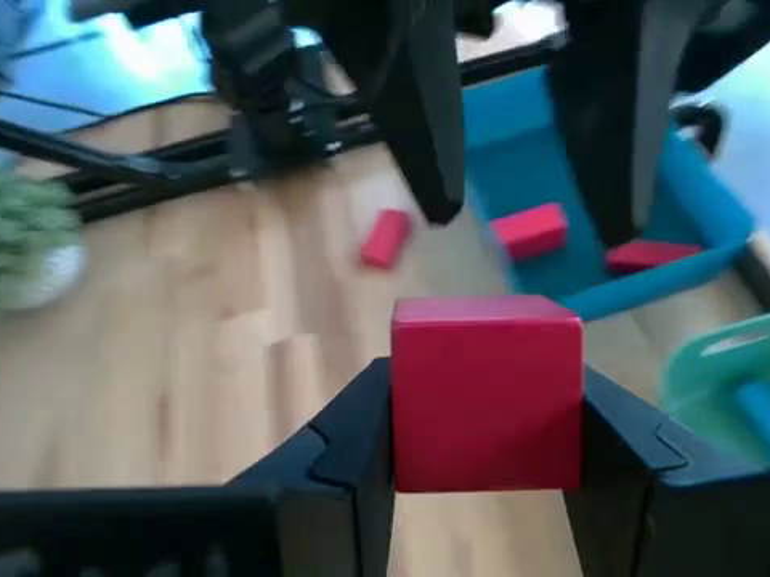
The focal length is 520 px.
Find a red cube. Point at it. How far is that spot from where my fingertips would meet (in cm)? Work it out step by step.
Where the fingertips would meet: pixel (472, 379), depth ≈ 10.9 cm
Red cube: pixel (485, 350), depth ≈ 8.4 cm
Forward = object depth − fingertip depth = 8.4 − 10.9 = -2.5 cm
Right of the fingertips ≈ 0.0 cm
Down from the fingertips ≈ -0.9 cm
Straight-line distance = √(forward² + right² + down²) = √((-2.5)² + 0.0² + (-0.9)²) = 2.7 cm
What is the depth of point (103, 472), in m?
0.427
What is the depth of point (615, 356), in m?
0.420
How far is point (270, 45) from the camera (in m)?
0.476
